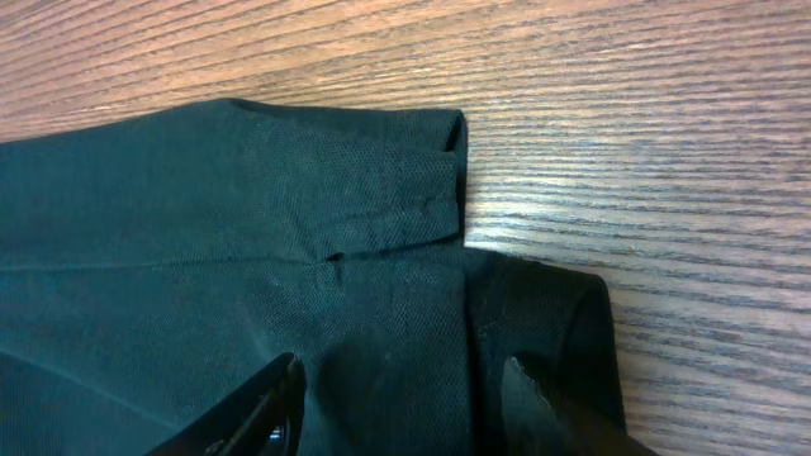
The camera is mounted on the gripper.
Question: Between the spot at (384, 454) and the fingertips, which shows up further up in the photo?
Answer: The fingertips are further up in the photo.

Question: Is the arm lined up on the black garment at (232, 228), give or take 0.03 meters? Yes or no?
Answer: no

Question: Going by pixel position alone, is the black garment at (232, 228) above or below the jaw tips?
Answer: The black garment at (232, 228) appears above the jaw tips in the picture.

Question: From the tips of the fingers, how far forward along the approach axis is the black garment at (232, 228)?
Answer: To be level with the black garment at (232, 228), the gripper must still advance 0.057 meters.

